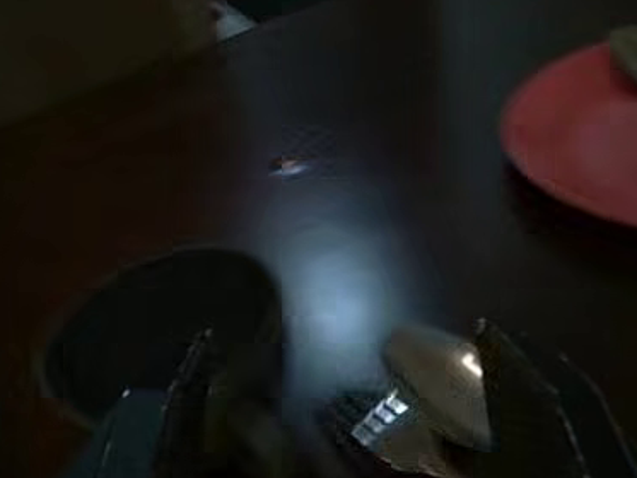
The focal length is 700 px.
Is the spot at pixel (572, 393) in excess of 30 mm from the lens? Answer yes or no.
yes
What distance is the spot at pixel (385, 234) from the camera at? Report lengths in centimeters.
About 39.6 cm.
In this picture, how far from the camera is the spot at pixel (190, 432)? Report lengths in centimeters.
I'd say 8.6 cm.
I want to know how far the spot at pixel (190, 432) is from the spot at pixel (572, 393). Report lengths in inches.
Looks like 1.8 in.
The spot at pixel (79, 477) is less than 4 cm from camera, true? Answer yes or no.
no
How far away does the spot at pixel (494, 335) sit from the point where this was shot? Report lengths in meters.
Depth: 0.098 m.
